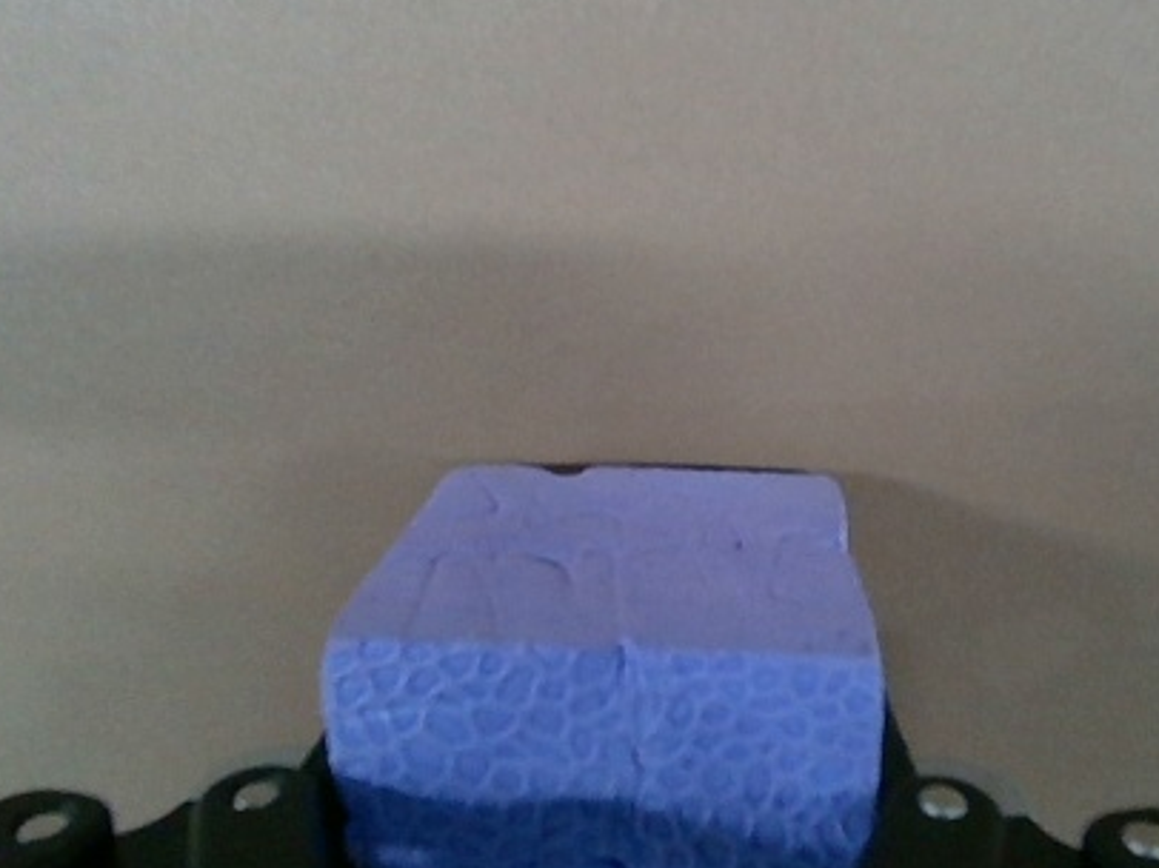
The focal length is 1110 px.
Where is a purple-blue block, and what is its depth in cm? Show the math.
Location: (606, 706)
Endpoints: (326, 725), (880, 725)
Apparent size = 880 − 326 = 554 px
Actual size ≈ 5.6 cm
Depth = focal length × actual size ÷ apparent size = 1110 × 5.6 ÷ 554 = 11.2 cm
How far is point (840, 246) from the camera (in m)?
0.158
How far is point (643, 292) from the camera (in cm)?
16.3
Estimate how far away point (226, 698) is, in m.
0.186
